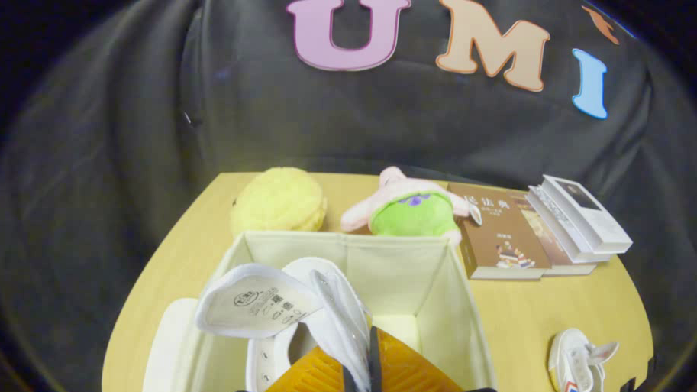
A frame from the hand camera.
Operator: what depth is pixel (174, 250) at
Give it in centimeters. Leave out the unit.
Robot: 41.9
Operator: Give the depth of pixel (548, 136) relative to the camera. Give it in centimeters. Leave out the unit.
Robot: 63.1
Operator: Is pixel (489, 330) or pixel (511, 372) the nearer one?
Robot: pixel (511, 372)
Operator: distance camera pixel (347, 252)
Give it in centimeters. Leave out the unit.
Robot: 22.2
Operator: Looking at this photo, what's the depth of pixel (509, 101) in centimeters? Leave out the unit.
Robot: 61.0
